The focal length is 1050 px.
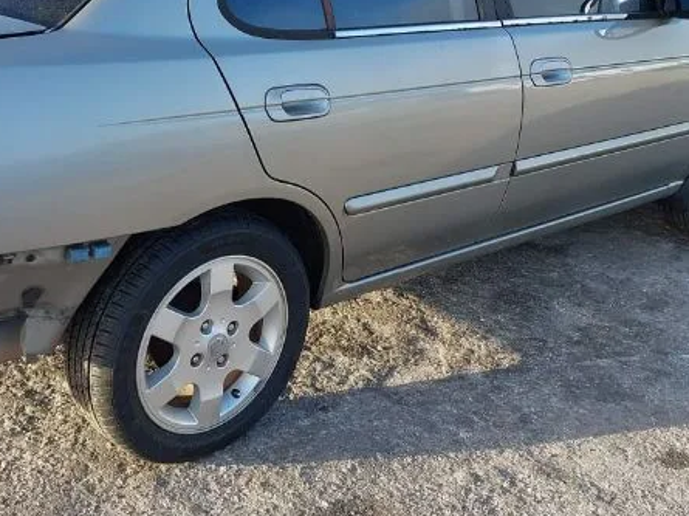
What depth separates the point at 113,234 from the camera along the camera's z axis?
7.83 ft

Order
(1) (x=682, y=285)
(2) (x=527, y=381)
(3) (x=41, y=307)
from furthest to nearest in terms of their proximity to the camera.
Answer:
(1) (x=682, y=285), (2) (x=527, y=381), (3) (x=41, y=307)

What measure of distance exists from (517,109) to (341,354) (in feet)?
3.22

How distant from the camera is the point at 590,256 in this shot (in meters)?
4.56

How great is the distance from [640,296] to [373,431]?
5.13 ft

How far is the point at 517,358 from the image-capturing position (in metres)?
3.63

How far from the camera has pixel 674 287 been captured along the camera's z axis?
170 inches

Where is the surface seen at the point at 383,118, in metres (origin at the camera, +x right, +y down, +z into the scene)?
(0.11, -0.39, 2.91)

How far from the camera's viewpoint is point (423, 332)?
373 cm

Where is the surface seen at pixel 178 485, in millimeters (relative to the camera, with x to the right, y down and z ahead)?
(-442, 603, 2798)

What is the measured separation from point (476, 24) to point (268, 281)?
1.07m

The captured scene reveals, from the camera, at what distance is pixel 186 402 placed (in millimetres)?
2886

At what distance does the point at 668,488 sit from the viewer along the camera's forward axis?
303cm

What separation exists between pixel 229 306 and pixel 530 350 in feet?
4.31

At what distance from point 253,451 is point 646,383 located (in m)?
1.38

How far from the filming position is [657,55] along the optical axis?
392cm

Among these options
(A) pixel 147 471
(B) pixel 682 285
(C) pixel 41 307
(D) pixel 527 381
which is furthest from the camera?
(B) pixel 682 285

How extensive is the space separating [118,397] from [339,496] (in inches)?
25.7

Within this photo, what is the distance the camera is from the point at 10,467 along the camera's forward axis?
109 inches

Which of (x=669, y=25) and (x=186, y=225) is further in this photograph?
(x=669, y=25)

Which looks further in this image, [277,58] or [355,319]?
[355,319]

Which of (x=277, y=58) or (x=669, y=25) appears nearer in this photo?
(x=277, y=58)

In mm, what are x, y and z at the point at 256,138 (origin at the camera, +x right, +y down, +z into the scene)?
(-220, -297, 2590)
